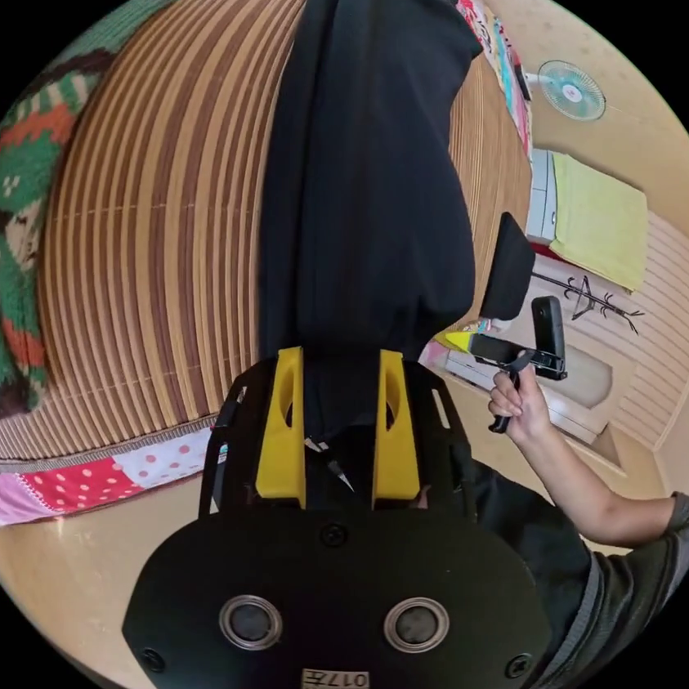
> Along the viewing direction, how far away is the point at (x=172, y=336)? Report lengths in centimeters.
Around 16.5 cm
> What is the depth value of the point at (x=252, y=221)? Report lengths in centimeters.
Around 18.3 cm
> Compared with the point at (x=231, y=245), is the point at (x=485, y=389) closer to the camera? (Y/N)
N
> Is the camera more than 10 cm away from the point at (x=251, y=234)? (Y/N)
Y
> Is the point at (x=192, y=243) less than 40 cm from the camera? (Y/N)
Y
